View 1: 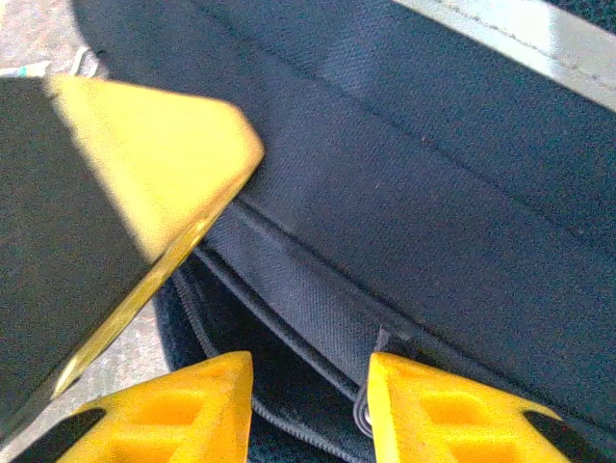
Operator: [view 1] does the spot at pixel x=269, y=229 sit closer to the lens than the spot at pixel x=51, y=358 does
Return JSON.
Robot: {"estimate": false}
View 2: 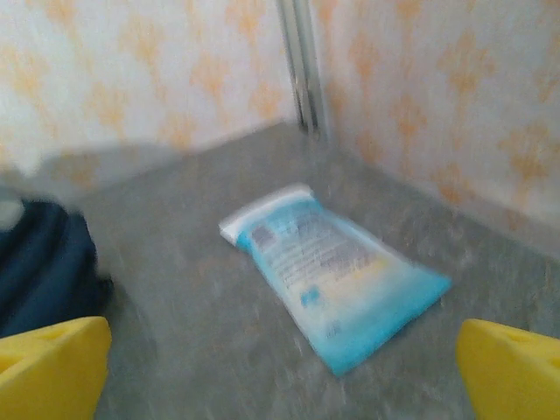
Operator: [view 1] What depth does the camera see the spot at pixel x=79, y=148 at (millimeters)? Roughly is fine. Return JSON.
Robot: {"estimate_mm": 64}
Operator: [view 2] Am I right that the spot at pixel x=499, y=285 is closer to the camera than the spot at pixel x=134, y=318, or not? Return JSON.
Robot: {"estimate": true}
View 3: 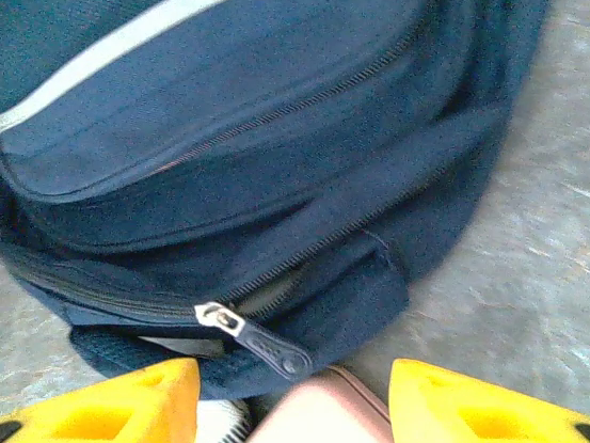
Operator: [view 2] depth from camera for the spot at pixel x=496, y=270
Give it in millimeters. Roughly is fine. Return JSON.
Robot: {"estimate_mm": 230}
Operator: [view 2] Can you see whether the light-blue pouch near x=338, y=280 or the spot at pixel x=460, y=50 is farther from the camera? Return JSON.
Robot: {"estimate": "spot at pixel x=460, y=50"}
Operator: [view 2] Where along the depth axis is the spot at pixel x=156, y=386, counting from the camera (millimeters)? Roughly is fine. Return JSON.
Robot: {"estimate_mm": 207}
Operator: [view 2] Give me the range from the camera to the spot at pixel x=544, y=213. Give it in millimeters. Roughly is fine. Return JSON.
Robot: {"estimate_mm": 279}
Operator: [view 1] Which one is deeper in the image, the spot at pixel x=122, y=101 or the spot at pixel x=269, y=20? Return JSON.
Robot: {"estimate": "spot at pixel x=269, y=20"}
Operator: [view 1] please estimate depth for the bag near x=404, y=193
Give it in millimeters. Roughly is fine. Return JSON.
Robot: {"estimate_mm": 83}
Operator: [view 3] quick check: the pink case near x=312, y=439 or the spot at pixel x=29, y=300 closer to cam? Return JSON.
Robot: {"estimate": "pink case near x=312, y=439"}
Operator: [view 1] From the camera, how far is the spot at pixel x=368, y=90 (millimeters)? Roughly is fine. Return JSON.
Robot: {"estimate_mm": 81}
